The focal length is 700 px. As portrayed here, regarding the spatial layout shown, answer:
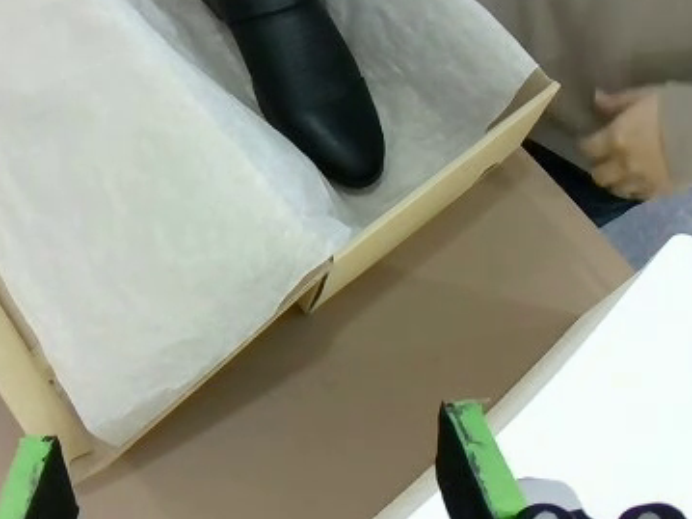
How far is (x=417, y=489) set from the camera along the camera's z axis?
425mm

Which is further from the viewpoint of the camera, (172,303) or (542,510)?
(172,303)

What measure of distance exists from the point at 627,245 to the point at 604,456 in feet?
3.966

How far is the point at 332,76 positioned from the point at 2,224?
266 mm

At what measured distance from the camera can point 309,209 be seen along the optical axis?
15.65 inches

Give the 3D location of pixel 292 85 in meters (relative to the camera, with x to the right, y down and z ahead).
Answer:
(-0.039, -0.128, 0.504)

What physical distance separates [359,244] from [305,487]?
6.89 inches

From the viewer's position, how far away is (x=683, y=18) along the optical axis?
1.639 feet

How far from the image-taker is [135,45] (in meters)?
0.415

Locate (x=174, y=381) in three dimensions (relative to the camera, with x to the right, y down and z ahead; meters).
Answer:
(-0.103, 0.075, 0.414)

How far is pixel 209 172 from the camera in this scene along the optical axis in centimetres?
40.3

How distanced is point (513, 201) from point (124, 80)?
317 millimetres

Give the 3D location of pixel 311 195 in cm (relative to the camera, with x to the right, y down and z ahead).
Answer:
(-2.1, -3.9, 42.2)

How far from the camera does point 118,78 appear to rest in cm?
41.9

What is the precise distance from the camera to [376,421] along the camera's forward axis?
47.9 cm

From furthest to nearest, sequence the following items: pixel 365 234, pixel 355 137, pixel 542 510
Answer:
pixel 355 137 > pixel 365 234 > pixel 542 510

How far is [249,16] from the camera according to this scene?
1.604 feet

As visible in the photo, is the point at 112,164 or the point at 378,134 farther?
the point at 378,134

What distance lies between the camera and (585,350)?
370 millimetres

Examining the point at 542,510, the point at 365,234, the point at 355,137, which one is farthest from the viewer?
the point at 355,137

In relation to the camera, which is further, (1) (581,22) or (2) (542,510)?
(1) (581,22)

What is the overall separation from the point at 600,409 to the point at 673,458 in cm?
6.9

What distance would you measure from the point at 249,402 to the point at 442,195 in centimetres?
19.2
